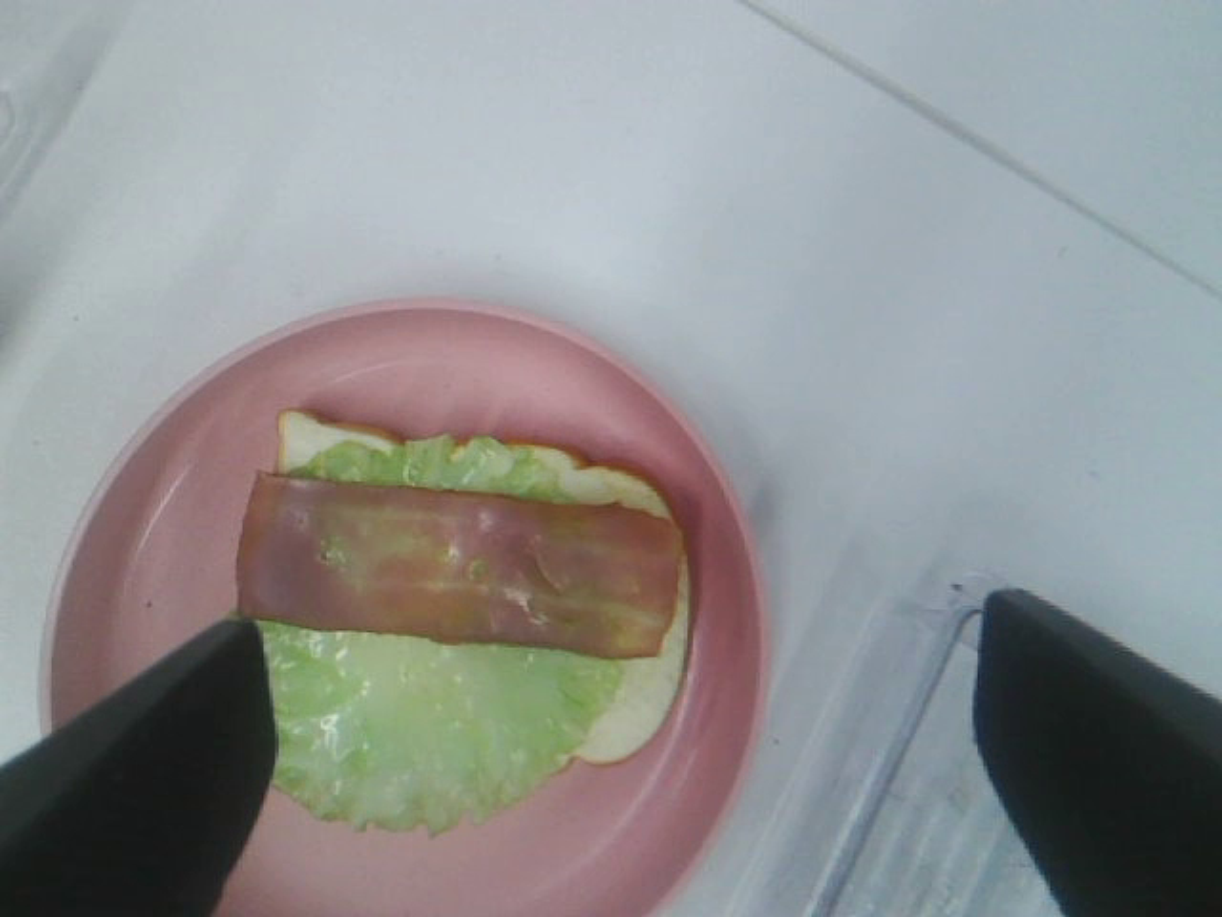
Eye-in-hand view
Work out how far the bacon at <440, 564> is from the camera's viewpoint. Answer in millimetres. 278mm.
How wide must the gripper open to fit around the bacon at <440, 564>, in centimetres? 4.3cm.
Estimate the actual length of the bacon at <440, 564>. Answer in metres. 0.127m.
